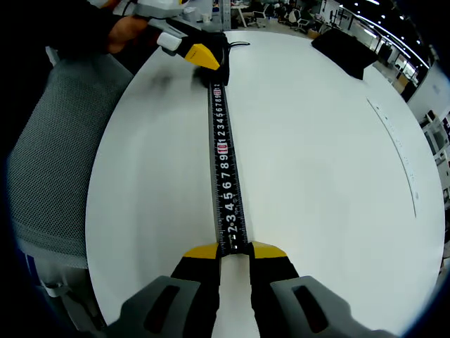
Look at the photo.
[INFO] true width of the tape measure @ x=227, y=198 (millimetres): 24
